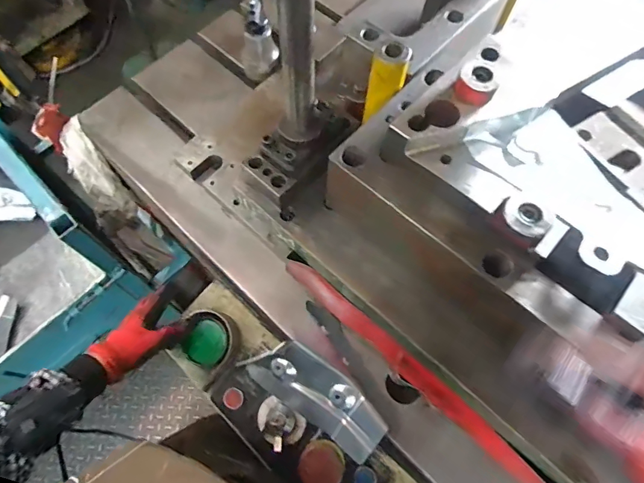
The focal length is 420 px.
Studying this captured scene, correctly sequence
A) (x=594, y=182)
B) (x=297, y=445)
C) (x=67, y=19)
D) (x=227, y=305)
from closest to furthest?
(x=594, y=182) < (x=297, y=445) < (x=227, y=305) < (x=67, y=19)

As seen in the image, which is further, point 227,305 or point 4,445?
point 227,305

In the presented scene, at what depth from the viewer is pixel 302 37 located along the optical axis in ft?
1.240

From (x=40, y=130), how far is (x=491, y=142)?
2.514 feet

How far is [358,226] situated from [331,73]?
424mm

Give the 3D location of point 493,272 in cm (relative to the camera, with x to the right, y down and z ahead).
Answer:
(16.2, 2.9, 40.9)

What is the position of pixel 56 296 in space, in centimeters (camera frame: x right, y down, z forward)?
(-70.0, 14.5, 105.9)

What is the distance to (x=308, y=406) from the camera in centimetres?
59.2

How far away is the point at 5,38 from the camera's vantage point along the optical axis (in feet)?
6.224

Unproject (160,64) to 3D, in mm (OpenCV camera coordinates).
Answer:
(-324, -354, 817)

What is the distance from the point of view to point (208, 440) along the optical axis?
0.555m

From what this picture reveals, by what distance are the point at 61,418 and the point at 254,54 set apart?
63.4 cm

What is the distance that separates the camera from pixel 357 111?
0.558 m

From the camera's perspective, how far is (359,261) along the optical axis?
20.07 inches

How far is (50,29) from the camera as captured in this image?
2.150 metres

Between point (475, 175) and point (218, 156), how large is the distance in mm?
440

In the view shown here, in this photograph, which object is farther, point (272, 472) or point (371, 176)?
point (272, 472)

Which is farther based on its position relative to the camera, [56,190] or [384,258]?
[56,190]

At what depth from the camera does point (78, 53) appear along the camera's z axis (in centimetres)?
236.8

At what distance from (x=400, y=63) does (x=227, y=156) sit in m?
0.347

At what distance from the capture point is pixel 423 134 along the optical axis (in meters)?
0.413

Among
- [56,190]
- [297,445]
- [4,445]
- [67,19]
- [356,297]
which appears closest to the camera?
[4,445]

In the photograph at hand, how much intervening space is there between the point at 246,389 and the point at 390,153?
389 millimetres
